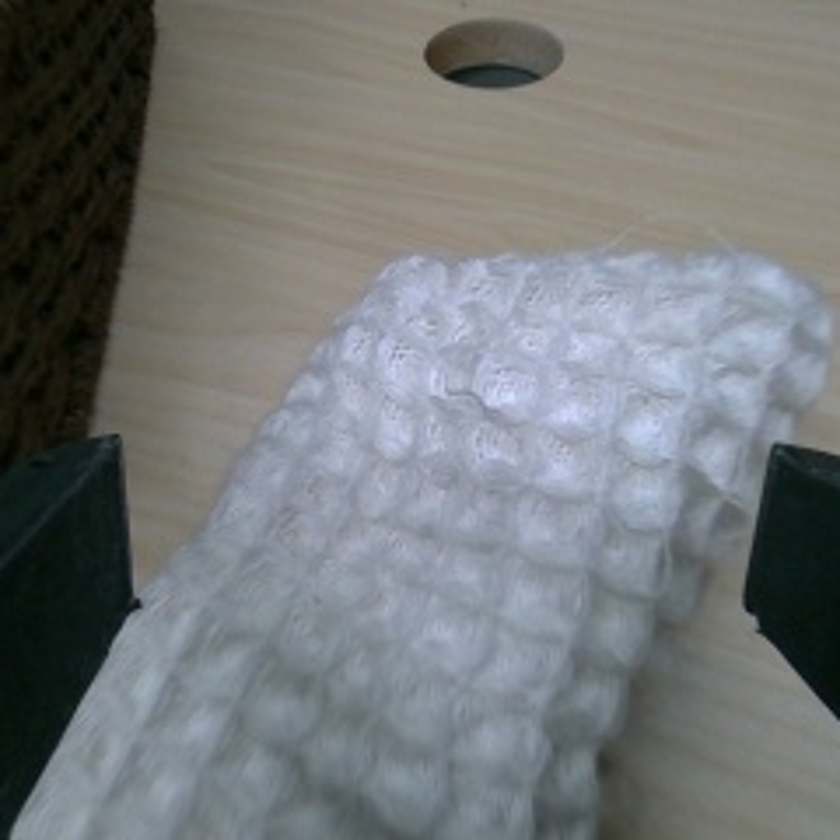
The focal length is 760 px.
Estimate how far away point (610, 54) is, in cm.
26.6
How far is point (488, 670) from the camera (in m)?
0.112
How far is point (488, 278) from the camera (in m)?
0.144
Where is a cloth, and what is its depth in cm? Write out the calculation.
Position in the image: (498, 561)
Edges: (237, 472), (633, 673)
Size in the image = √((633 − 237)² + (673 − 472)²) = 444 px
Physical size ≈ 7.5 cm
Distance from the camera = focal length × physical size ÷ size in the image = 760 × 7.5 ÷ 444 = 12.8 cm
